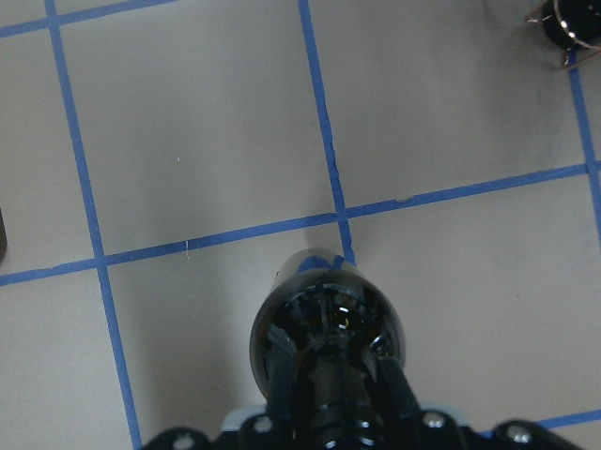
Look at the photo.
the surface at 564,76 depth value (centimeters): 41.3
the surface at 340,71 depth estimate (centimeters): 41.8
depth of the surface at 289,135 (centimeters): 42.0
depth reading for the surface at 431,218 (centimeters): 41.9
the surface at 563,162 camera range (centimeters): 41.5
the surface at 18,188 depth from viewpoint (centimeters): 42.8
